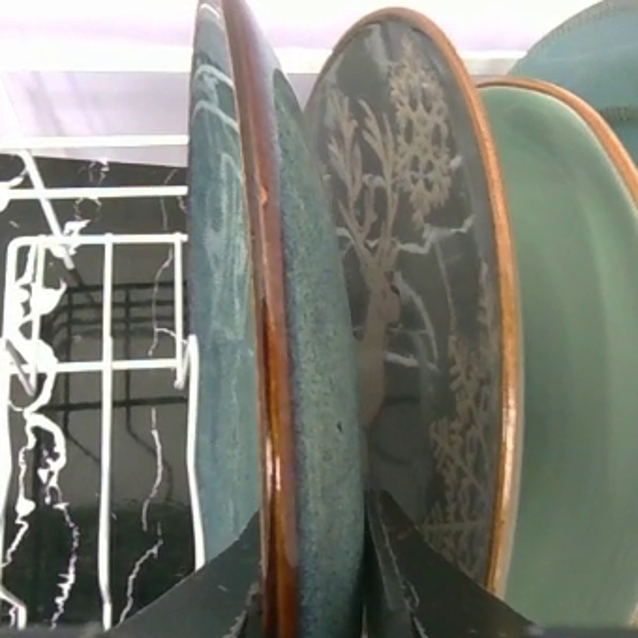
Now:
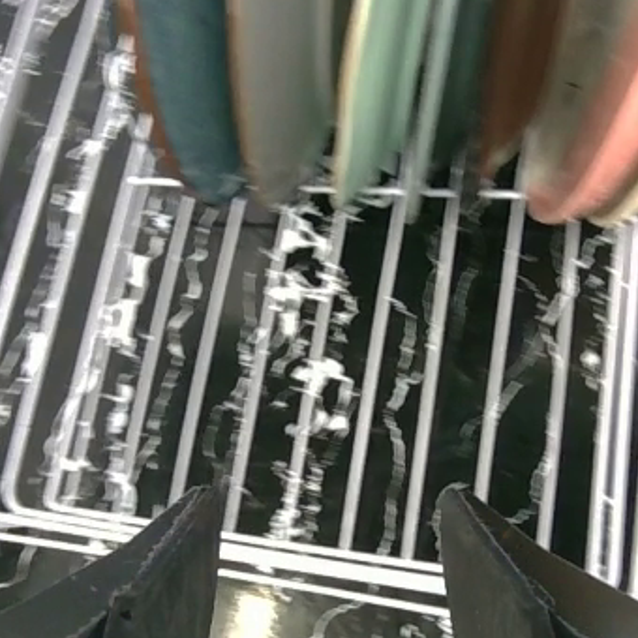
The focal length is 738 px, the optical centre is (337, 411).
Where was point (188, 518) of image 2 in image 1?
on the gripper
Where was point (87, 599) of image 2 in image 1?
on the gripper
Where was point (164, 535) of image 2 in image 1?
on the gripper
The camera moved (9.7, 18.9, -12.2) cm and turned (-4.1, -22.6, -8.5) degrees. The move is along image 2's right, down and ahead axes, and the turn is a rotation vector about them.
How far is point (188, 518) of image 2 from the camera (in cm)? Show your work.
In image 1: it moves with the camera, so can't triangulate
Estimated depth ≈ 12.5 cm
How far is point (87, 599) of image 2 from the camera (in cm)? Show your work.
In image 1: it moves with the camera, so can't triangulate
Estimated depth ≈ 8.9 cm
